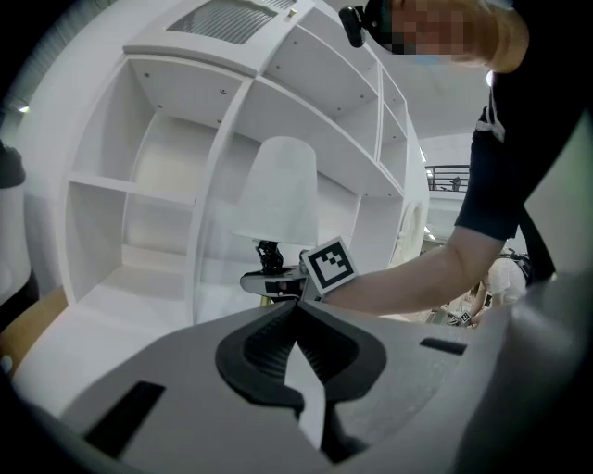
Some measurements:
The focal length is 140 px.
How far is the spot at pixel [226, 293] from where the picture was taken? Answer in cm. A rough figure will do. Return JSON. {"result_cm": 38}
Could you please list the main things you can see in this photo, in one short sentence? I can see white shelving, a lamp with a white shade, a square black-and-white marker, a gripper and a person in a dark top.
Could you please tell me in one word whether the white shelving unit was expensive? Unknown
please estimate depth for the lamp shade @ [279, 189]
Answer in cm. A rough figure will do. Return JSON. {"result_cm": 19}
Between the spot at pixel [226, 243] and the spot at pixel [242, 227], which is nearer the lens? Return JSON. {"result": "spot at pixel [242, 227]"}
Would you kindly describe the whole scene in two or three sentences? This is a wide-angle indoor view over a grey and black gripper, facing a white shelving unit with empty compartments. A lamp with a white shade stands in front of the shelves, near a black-and-white patterned marker. On the right, a person in a dark short-sleeved top is reaching an arm towards the middle of the scene.
